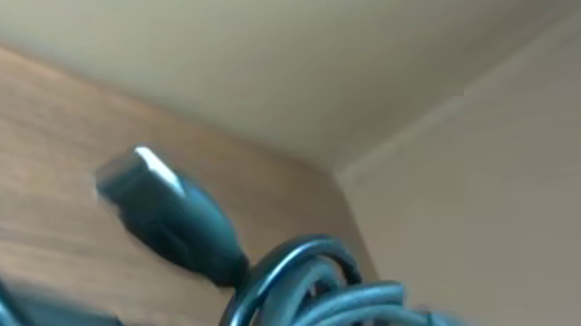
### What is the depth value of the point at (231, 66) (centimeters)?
It's 77.5 centimeters away.

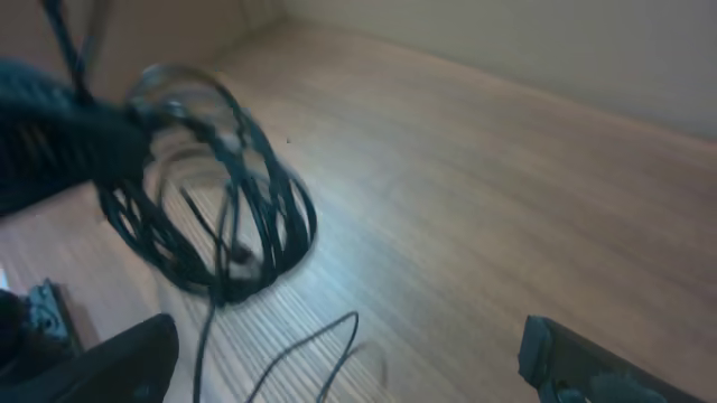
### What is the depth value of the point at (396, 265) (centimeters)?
It's 44.1 centimeters away.

